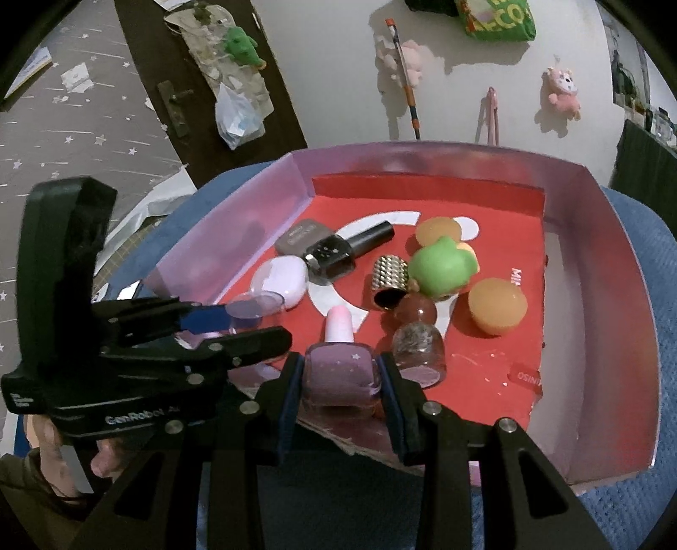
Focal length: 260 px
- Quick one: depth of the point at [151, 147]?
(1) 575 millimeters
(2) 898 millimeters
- 1
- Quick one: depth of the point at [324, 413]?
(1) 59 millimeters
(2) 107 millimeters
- 2
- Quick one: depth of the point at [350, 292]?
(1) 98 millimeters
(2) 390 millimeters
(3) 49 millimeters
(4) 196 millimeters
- 4
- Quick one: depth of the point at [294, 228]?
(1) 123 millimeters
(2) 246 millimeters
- 2
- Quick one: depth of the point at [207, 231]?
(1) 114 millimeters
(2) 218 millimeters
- 2
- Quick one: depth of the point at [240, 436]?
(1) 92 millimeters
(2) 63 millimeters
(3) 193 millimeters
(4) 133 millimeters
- 2
